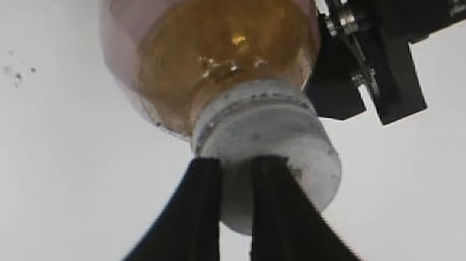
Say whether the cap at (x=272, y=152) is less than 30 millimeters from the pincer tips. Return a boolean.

true

